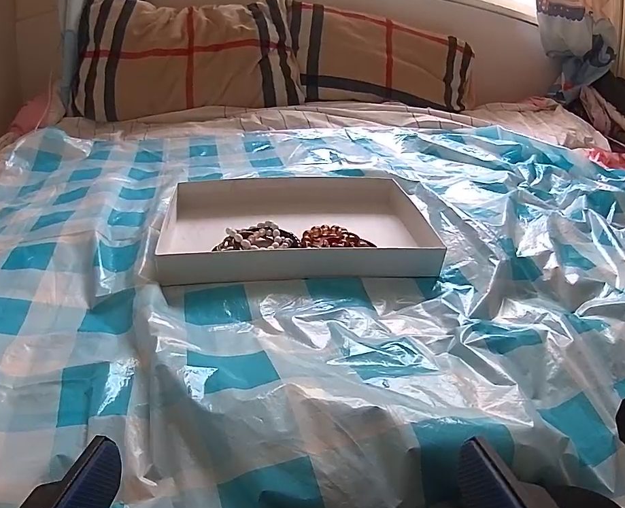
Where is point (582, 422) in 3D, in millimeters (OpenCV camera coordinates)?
(197, 111, 238)

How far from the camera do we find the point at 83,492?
0.077 meters

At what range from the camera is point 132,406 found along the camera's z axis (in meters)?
0.234

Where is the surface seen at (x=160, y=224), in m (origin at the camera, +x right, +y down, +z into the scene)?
(-0.181, -0.040, 0.481)

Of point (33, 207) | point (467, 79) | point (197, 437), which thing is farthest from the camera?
point (467, 79)

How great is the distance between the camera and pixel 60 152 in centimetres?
75.6

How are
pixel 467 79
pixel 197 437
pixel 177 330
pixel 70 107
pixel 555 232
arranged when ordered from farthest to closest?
1. pixel 467 79
2. pixel 70 107
3. pixel 555 232
4. pixel 177 330
5. pixel 197 437

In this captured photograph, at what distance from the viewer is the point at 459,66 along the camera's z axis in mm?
1218

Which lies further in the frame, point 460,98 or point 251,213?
point 460,98

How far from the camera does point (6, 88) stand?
0.997m

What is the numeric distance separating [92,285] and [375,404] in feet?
1.015

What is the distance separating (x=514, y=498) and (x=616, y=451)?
0.759 ft

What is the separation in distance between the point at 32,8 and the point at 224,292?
1.352m

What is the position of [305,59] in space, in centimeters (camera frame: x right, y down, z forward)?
(-1.2, -56.9, 112.8)

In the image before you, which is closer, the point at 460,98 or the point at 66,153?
the point at 66,153

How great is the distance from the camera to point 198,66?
101.7 cm

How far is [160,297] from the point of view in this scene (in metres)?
0.348

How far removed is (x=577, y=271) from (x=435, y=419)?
1.109 ft

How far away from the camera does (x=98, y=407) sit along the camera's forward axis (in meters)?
0.231

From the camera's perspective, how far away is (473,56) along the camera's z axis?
1222 mm

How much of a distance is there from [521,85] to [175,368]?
1590mm

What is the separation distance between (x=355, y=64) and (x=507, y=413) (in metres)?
1.123

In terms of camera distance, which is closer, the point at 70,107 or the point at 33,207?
the point at 33,207
